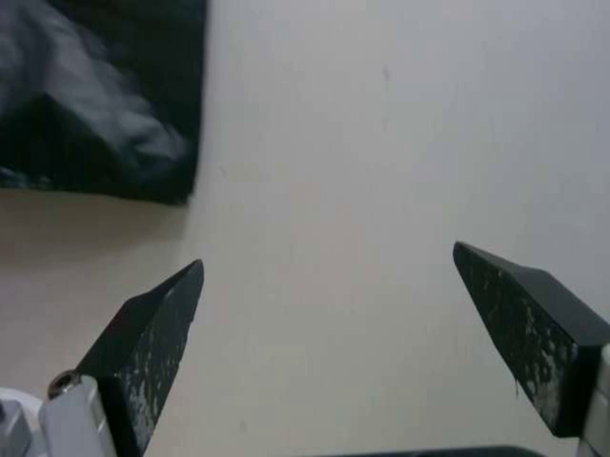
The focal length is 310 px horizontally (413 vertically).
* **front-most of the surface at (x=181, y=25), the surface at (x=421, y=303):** the surface at (x=181, y=25)
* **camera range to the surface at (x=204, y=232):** 0.442 m
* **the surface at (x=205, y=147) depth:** 0.426 m
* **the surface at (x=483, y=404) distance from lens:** 0.580 m
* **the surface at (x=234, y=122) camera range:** 0.428 m
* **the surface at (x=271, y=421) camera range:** 0.504 m
